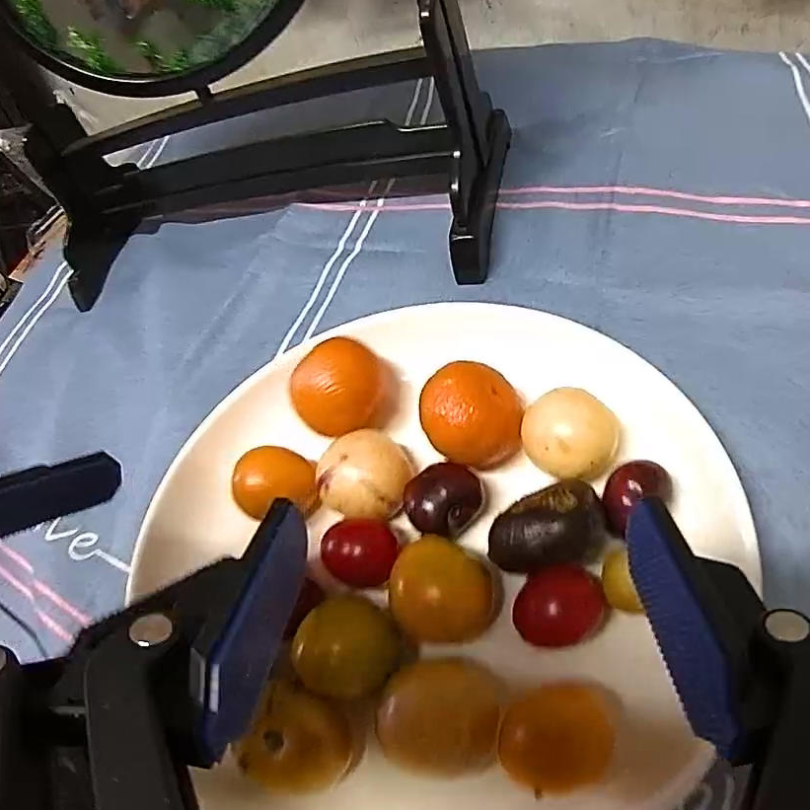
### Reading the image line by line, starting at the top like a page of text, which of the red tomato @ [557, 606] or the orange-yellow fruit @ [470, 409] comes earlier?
the orange-yellow fruit

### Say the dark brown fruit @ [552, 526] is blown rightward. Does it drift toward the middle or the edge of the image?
the edge

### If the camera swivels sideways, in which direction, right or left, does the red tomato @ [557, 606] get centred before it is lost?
right

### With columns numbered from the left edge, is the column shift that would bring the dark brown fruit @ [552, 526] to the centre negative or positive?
negative

